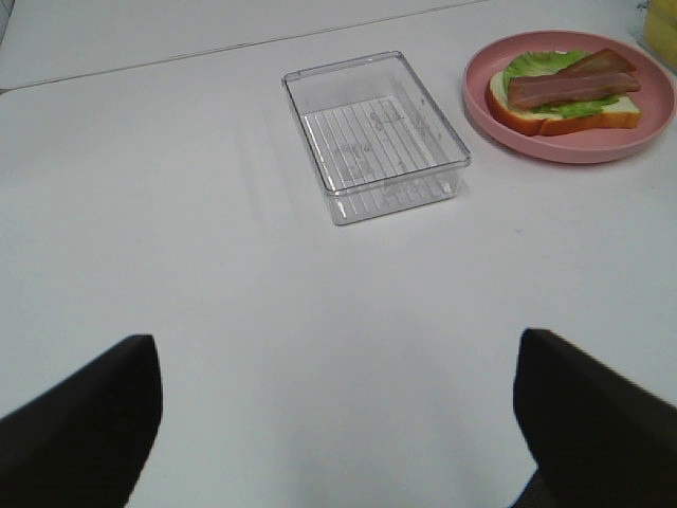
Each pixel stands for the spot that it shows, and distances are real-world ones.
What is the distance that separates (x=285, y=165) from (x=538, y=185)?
24.7 cm

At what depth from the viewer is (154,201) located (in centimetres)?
50.5

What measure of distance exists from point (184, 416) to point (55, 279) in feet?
0.591

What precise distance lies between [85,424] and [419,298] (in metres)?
0.349

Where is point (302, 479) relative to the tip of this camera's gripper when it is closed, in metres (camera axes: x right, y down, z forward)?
(-0.022, 0.126, 0.213)

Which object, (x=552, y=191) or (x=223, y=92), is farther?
(x=223, y=92)

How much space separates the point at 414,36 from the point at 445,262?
36.5 centimetres

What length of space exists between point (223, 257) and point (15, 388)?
179 mm

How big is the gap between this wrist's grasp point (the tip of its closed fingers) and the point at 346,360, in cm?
27.3

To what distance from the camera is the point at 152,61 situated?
66.8 centimetres

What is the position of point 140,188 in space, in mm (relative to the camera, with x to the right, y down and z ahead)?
(-194, -41, 517)

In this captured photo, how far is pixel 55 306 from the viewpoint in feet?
1.414

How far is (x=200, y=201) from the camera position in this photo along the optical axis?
1.649ft

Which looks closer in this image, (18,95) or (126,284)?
(126,284)

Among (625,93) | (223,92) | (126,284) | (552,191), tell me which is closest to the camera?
(126,284)

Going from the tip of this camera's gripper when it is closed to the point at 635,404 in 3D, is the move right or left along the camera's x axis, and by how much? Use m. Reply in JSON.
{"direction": "right", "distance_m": 0.048}

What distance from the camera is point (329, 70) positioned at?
559 millimetres

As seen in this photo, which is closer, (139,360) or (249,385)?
(139,360)

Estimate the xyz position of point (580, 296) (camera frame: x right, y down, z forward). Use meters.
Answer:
(0.191, 0.052, 0.412)

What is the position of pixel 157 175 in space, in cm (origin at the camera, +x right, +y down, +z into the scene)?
(-18.1, -5.6, 53.0)

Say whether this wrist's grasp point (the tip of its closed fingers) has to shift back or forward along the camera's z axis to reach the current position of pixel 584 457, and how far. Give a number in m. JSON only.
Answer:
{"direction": "back", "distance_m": 0.028}

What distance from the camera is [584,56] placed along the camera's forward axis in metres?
0.575

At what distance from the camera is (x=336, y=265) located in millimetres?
445

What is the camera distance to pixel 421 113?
53.4cm

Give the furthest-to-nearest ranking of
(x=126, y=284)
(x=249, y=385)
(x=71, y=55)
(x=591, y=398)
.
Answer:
1. (x=71, y=55)
2. (x=126, y=284)
3. (x=249, y=385)
4. (x=591, y=398)

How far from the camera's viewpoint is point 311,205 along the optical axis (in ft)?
1.613

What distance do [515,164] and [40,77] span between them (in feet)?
1.888
